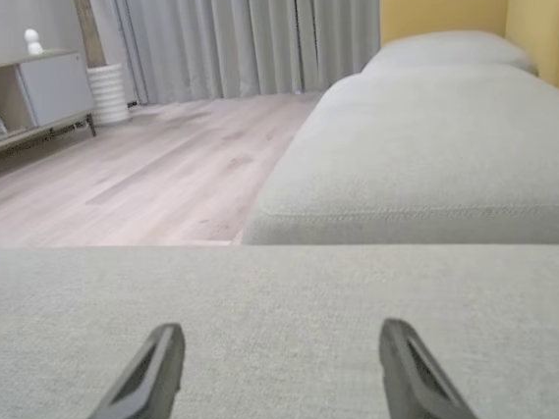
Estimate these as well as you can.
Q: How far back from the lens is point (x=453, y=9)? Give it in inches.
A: ~103.3 inches
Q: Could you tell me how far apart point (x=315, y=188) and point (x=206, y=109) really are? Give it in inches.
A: ~120.0 inches
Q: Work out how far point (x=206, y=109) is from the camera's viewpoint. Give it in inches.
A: ~140.2 inches
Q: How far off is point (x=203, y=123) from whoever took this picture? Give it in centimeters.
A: ~314.7 centimeters
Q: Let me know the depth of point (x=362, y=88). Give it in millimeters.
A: ~1235 millimeters
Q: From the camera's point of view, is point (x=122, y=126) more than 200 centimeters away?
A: Yep
